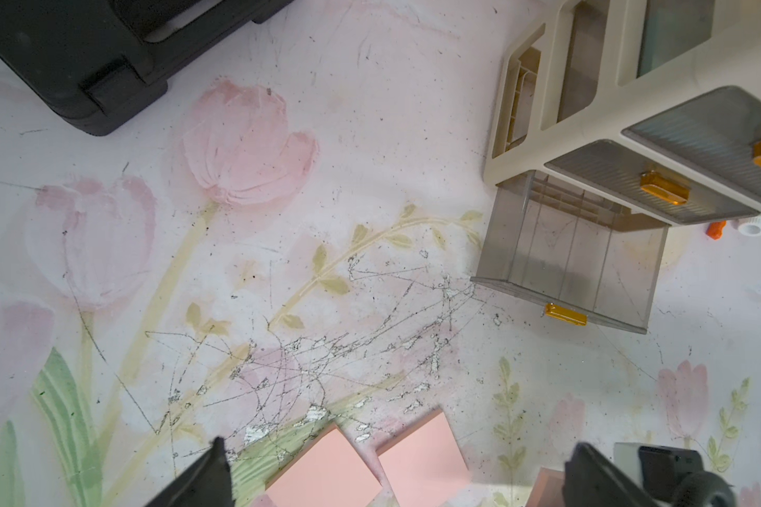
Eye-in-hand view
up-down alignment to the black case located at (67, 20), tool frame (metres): 0.119 up
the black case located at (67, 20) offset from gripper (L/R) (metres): 0.211 to the left
